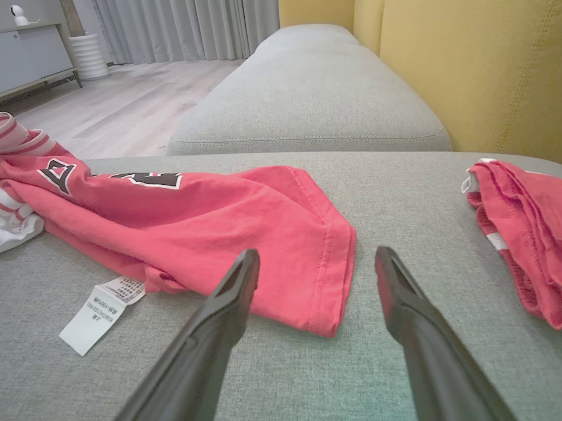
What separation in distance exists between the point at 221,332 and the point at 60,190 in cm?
22.8

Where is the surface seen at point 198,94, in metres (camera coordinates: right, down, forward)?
(-0.594, -0.840, 2.231)

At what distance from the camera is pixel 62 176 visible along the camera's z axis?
0.781ft

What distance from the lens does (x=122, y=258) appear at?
0.678 ft

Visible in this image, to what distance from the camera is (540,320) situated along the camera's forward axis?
14.7cm

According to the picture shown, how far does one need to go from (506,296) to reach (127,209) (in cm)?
27.3

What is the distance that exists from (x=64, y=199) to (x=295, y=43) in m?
1.392

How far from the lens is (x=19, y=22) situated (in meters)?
2.331

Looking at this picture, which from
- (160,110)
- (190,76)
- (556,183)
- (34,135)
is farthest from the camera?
(190,76)

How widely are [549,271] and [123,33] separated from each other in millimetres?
4374

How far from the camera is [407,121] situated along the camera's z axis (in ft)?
1.719

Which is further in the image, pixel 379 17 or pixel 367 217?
pixel 379 17

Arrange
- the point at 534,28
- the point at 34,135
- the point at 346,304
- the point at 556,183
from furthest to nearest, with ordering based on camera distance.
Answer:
the point at 534,28, the point at 34,135, the point at 556,183, the point at 346,304

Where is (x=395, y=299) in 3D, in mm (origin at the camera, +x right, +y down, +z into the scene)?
(33, 26, 79)

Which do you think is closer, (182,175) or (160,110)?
(182,175)

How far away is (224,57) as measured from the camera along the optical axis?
3.498 m

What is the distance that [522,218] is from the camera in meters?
0.163

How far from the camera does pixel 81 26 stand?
9.761ft

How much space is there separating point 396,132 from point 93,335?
50.7cm

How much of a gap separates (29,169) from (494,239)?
37.7 centimetres

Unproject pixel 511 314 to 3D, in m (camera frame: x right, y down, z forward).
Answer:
(0.138, 0.062, 0.153)

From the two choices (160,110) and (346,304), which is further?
(160,110)

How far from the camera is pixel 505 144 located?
0.453 meters
